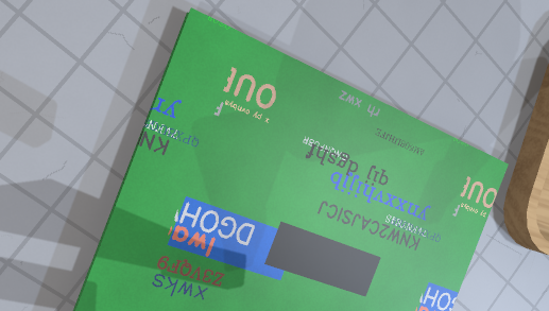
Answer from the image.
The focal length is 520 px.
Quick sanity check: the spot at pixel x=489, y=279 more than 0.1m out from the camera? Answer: yes
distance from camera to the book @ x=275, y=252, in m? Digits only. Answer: 0.209
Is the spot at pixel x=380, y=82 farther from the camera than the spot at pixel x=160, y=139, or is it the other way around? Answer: spot at pixel x=380, y=82
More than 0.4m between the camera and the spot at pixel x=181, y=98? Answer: no
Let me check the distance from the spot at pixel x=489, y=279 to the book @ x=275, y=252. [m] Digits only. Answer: 0.120
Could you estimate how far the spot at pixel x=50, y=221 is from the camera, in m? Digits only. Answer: 0.190
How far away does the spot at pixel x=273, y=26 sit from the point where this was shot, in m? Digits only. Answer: 0.213
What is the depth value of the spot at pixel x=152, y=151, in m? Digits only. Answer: 0.191
